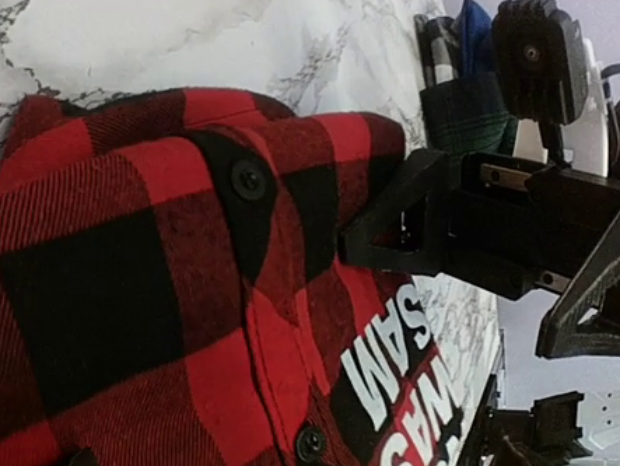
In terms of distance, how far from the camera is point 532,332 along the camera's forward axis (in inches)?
28.49

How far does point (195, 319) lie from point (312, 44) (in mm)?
198

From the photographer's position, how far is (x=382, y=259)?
0.211 metres

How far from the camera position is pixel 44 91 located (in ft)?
0.390

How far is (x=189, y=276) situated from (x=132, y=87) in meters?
0.078

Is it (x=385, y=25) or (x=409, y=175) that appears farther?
(x=385, y=25)

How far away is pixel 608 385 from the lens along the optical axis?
26.86 inches

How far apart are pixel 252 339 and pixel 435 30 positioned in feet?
1.341

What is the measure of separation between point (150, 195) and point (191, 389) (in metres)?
0.048

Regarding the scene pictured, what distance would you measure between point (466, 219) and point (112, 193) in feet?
0.627

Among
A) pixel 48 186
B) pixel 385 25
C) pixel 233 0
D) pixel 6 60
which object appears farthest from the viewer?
pixel 385 25

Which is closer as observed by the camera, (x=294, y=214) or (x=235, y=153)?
(x=235, y=153)

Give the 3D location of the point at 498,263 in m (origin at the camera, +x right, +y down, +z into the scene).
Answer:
(0.095, 0.015, 0.226)

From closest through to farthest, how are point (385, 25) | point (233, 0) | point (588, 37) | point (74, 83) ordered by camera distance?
point (74, 83), point (233, 0), point (385, 25), point (588, 37)

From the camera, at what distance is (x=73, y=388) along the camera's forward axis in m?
0.087

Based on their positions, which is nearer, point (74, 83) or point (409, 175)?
point (74, 83)

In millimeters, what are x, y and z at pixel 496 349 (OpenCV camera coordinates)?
(283, 175, 666)

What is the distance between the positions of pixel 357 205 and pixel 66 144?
127mm

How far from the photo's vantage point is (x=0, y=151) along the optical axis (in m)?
0.107

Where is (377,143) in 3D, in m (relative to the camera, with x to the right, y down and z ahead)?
(0.030, -0.040, 0.209)

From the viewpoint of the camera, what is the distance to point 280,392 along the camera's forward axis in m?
0.134

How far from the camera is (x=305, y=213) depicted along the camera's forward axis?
0.525 ft

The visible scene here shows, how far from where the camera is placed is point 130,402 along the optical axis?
9.7cm
